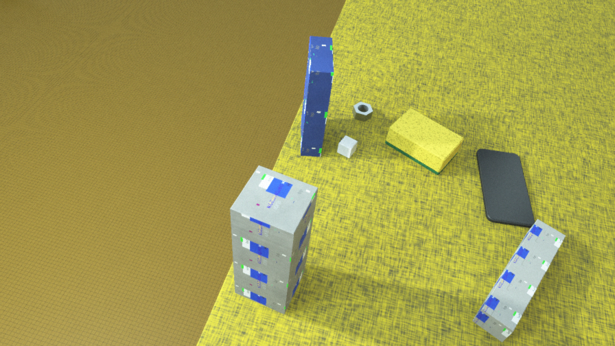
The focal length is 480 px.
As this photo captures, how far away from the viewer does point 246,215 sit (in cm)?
50.0

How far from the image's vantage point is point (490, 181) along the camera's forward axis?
2.653ft

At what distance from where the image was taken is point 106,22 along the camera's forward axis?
2509 millimetres

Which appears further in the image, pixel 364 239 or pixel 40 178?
pixel 40 178

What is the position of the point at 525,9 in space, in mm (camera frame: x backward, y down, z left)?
(-1208, -408, -545)

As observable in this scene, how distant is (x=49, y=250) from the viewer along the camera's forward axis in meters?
1.634

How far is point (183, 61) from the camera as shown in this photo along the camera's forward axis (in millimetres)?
2356

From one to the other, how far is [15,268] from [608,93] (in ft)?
5.755

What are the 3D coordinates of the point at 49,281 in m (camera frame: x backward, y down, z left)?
(-1.563, 0.352, 0.834)

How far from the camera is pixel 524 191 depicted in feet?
2.629

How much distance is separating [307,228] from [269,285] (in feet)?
0.306

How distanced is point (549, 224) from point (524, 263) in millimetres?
136

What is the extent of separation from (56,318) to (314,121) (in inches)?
46.99

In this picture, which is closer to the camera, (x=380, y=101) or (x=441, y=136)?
(x=441, y=136)

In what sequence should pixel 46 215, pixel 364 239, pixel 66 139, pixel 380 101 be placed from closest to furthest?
pixel 364 239
pixel 380 101
pixel 46 215
pixel 66 139

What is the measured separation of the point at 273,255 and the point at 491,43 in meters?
0.818

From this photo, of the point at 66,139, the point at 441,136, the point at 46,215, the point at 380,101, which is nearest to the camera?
the point at 441,136

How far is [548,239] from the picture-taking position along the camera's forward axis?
0.704 m

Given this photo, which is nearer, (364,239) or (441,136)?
(364,239)

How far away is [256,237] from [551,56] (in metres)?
0.887

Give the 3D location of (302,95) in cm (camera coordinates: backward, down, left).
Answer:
(-227.0, -36.6, 2.4)

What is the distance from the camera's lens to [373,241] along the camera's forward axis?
2.362ft

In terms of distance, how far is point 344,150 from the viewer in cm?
81.8
